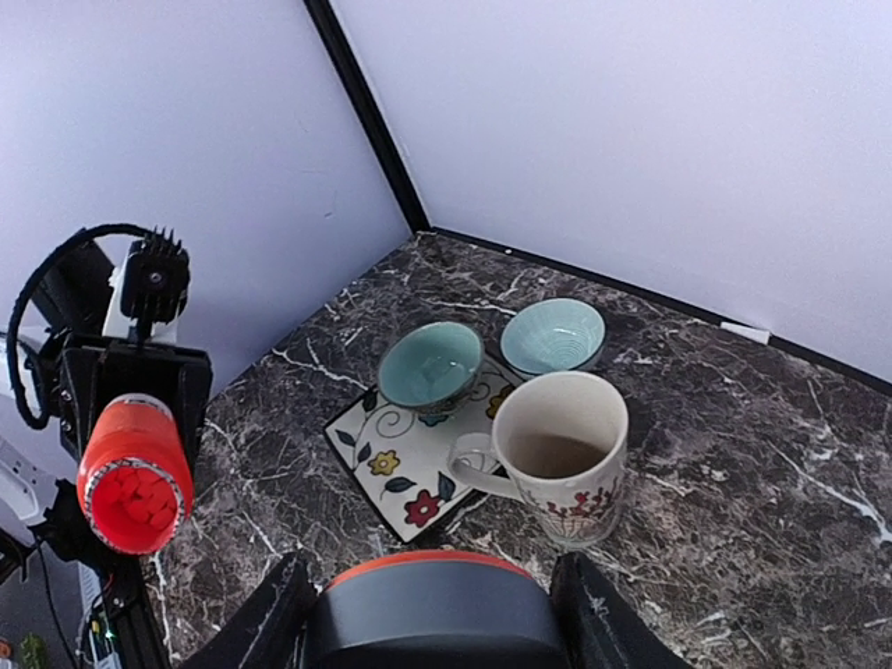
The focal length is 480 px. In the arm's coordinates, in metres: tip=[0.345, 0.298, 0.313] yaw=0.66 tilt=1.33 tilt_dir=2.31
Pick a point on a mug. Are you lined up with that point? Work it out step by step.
Mug: at (579, 501)
Going straight down, the gripper lands at: (434, 578)
Error right in the image ≈ 0.033 m
Error up in the image ≈ 0.116 m
Image right, in the arm's axes = (cos(yaw), sin(yaw)) = (cos(0.66), sin(0.66)) = (0.790, 0.613)
Image up, in the arm's axes = (-sin(yaw), cos(yaw)) = (-0.613, 0.790)
Move = error right · image right + error up · image up = 0.033 · (0.790, 0.613) + 0.116 · (-0.613, 0.790) = (-0.045, 0.112) m
New position = tip + move = (0.345, 0.298) + (-0.045, 0.112) = (0.300, 0.410) m
Length of the move = √((-0.045)² + 0.112²) = 0.121 m
Lined up (within 0.02 m)? 0.121 ≥ 0.02, so no
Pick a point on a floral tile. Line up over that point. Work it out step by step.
Floral tile: at (397, 468)
Going straight down, the gripper lands at: (434, 578)
Error right in the image ≈ -0.143 m
Error up in the image ≈ 0.245 m
Image right, in the arm's axes = (cos(yaw), sin(yaw)) = (cos(0.66), sin(0.66)) = (0.790, 0.613)
Image up, in the arm's axes = (-sin(yaw), cos(yaw)) = (-0.613, 0.790)
Move = error right · image right + error up · image up = -0.143 · (0.790, 0.613) + 0.245 · (-0.613, 0.790) = (-0.263, 0.106) m
New position = tip + move = (0.345, 0.298) + (-0.263, 0.106) = (0.082, 0.404) m
Length of the move = √((-0.263)² + 0.106²) = 0.284 m
Lined up before moving (within 0.02 m)? 0.284 ≥ 0.02, so no
